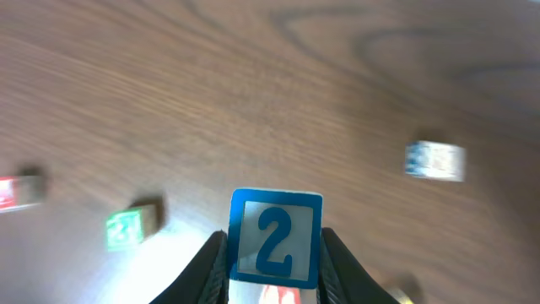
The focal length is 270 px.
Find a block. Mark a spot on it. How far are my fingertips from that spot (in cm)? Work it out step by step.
Where the fingertips would meet: at (266, 251), depth: about 9.5 cm
Block: at (274, 219), depth: about 8.4 cm
Ahead = object depth - fingertip depth = 8.4 - 9.5 = -1.1 cm
Right of the fingertips: about 0.2 cm
Down from the fingertips: about -1.4 cm
Total distance = sqrt(ahead^2 + right^2 + down^2) = sqrt((-1.1)^2 + 0.2^2 + (-1.4)^2) = 1.8 cm
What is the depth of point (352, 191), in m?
0.272
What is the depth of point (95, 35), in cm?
29.9
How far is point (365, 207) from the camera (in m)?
0.270
